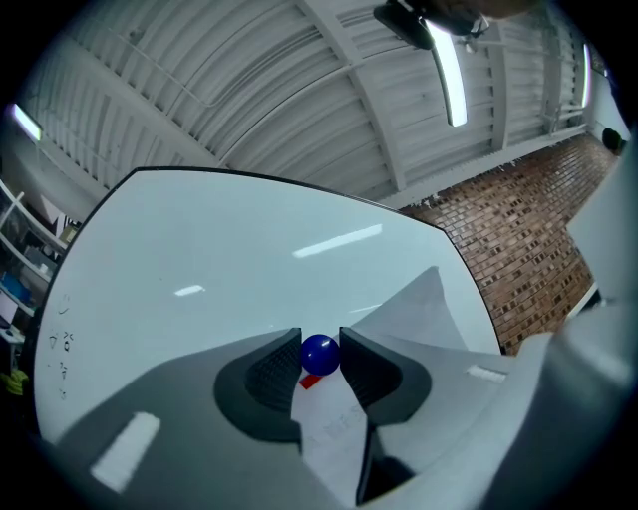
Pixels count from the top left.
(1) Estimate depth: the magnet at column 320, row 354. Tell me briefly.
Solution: Approximately 9.7 cm.
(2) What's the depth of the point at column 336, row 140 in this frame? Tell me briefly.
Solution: It's about 122.2 cm away.
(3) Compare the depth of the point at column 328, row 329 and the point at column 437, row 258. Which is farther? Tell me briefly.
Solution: The point at column 437, row 258, by depth.
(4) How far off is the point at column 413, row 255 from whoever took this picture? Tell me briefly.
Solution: That's 35.4 cm.
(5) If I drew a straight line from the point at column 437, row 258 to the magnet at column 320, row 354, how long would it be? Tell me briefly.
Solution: I'd say 48.0 cm.
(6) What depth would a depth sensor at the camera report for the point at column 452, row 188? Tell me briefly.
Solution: Around 118.2 cm.
